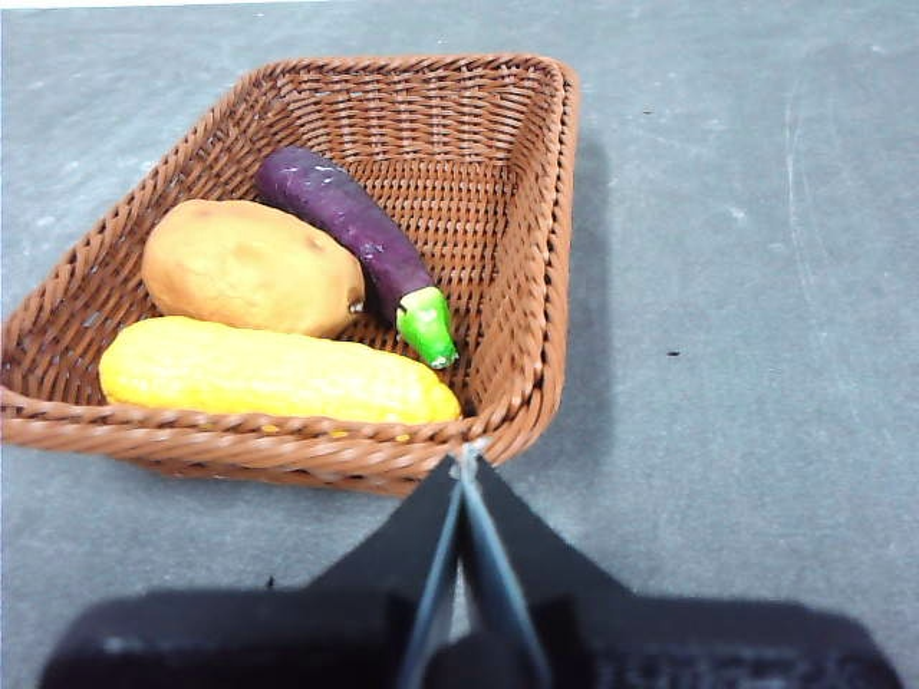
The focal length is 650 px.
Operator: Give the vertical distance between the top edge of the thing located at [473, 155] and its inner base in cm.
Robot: 5.9
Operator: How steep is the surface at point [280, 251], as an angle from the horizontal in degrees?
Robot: 25
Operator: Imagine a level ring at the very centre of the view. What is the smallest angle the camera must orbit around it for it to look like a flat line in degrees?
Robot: 44
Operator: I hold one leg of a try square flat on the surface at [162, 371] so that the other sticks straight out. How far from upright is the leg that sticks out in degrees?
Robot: 23
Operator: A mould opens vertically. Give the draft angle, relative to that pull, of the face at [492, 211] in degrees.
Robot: 88
